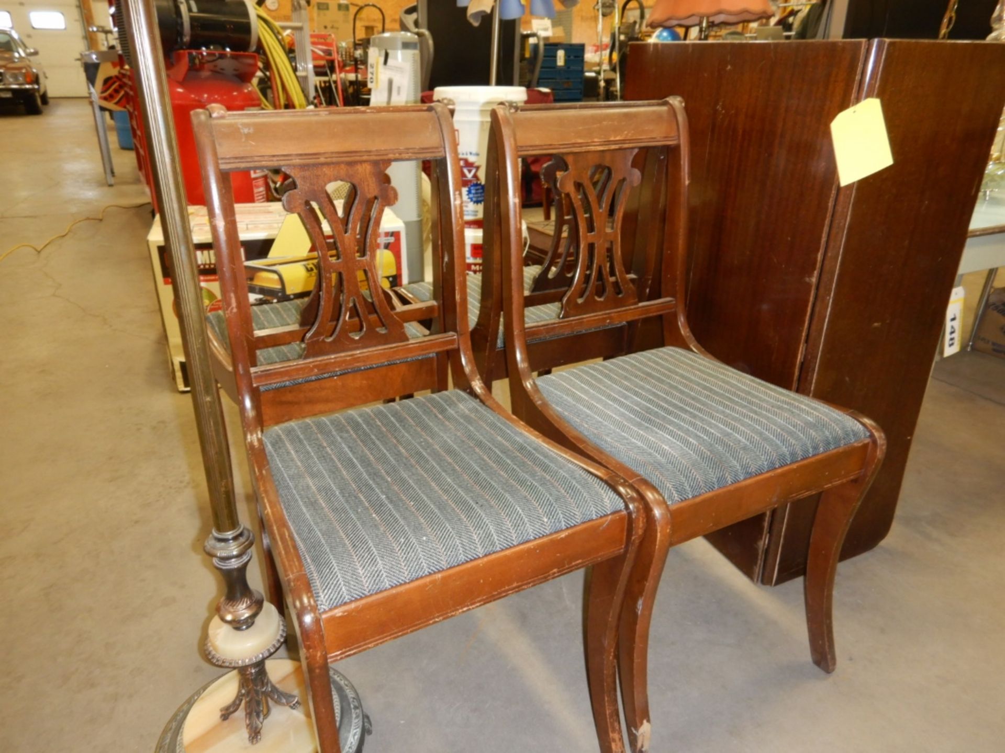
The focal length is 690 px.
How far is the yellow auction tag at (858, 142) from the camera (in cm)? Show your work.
Edge pixels: (852, 106), (867, 177)
Real size ~ 10.9 cm
Size in the image = sqrt((867 - 852)**2 + (177 - 106)**2) = 73 px
Distance from the camera = focal length * real size / size in the image = 690 * 10.9 / 73 = 103.0 cm
